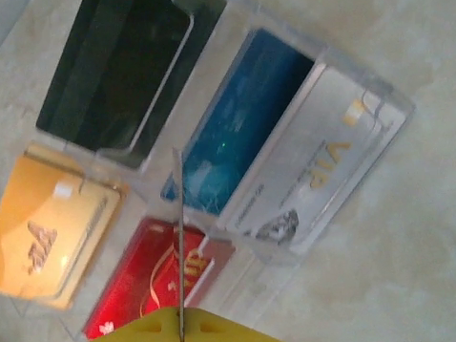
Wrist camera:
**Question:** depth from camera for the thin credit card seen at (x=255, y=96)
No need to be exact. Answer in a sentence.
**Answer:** By my estimate, the thin credit card seen at (x=255, y=96) is 0.16 m from the camera.

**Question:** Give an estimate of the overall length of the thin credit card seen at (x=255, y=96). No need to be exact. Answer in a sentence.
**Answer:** The true length of the thin credit card seen at (x=255, y=96), not its pixel size, is 0.08 m.

